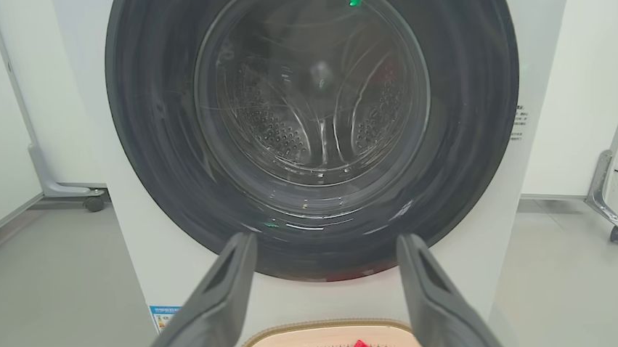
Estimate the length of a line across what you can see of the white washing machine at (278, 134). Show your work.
Physical span ≈ 55.1 cm
Edge pixels: (98, 134), (532, 134)
Span in the image = 532 - 98 = 434 px
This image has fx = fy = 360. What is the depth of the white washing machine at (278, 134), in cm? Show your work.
Depth = focal length * physical span / span in the image = 360 * 55.1 / 434 = 45.7 cm
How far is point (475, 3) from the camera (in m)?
0.35
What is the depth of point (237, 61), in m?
0.44
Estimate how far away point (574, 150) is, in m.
1.04
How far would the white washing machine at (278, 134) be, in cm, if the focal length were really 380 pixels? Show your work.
Depth = focal length * physical span / span in the image = 380 * 55.1 / 434 = 48.2 cm
